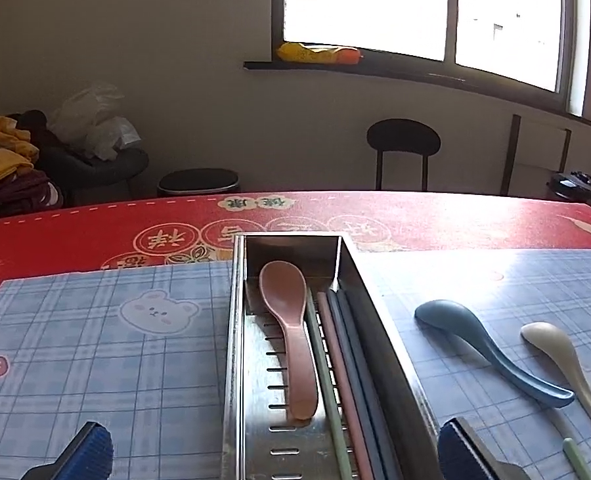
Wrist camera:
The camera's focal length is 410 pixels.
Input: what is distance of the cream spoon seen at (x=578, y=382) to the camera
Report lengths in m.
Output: 0.226 m
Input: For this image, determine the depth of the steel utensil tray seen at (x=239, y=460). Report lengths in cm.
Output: 13.9 cm
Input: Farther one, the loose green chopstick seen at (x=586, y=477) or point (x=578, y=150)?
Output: point (x=578, y=150)
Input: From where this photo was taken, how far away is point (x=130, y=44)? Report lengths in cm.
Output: 103.9 cm
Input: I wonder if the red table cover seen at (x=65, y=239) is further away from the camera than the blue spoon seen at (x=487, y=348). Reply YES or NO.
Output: YES
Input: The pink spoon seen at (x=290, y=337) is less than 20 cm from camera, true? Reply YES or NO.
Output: NO
